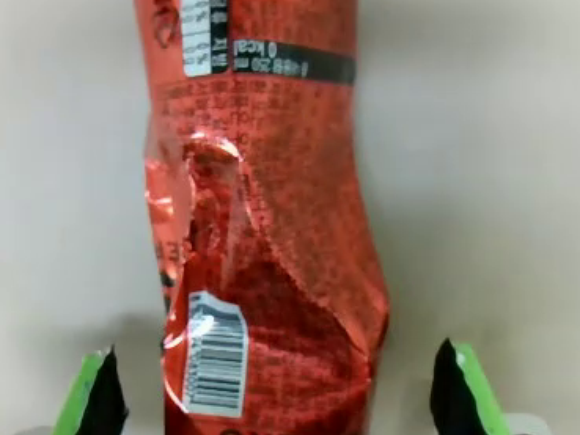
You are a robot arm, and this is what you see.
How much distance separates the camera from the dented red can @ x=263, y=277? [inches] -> 4.3 in
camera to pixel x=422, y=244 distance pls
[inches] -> 6.1 in
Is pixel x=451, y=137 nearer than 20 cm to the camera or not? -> yes
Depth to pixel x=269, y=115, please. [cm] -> 10.2 cm
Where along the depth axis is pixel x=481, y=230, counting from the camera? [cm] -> 15.4 cm
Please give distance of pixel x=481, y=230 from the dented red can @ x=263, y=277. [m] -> 0.074 m
